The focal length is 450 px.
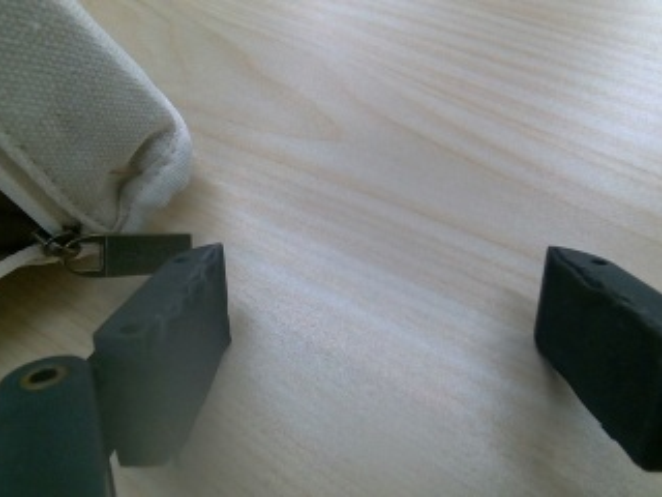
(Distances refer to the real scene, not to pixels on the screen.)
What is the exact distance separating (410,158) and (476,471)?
10.5 centimetres

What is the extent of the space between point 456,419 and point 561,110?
125mm

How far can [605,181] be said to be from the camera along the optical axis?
0.509 feet

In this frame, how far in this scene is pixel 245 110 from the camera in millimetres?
183

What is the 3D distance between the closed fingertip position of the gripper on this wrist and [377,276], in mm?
34

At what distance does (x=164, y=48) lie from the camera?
0.203m

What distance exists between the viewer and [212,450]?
0.411ft

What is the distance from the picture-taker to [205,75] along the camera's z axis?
19.4 centimetres

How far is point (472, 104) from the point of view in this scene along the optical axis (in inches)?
6.95

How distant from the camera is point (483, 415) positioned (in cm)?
12.4

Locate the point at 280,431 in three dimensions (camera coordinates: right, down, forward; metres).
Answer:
(-0.014, 0.052, 0.127)

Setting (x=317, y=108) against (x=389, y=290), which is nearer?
(x=389, y=290)

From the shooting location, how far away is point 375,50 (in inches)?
7.65

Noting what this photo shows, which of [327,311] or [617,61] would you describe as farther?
[617,61]

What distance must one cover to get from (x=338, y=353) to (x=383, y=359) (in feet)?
0.045

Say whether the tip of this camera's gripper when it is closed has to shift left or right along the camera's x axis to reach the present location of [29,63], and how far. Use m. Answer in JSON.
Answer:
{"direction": "left", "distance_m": 0.078}

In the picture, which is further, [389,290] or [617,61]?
[617,61]

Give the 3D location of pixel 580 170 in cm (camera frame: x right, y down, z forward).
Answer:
(8.9, -2.8, 15.8)

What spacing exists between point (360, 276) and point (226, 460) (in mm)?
66

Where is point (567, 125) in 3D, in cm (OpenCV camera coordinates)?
(9.0, -4.7, 16.8)

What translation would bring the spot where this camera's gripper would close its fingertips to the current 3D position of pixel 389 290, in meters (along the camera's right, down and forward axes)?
(0.007, 0.007, 0.031)

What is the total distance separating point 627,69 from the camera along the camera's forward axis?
0.591ft

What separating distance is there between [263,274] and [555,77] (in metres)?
0.142

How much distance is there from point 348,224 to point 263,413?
6.6 centimetres

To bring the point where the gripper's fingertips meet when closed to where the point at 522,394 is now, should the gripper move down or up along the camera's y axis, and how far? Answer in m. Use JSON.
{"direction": "down", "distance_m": 0.035}
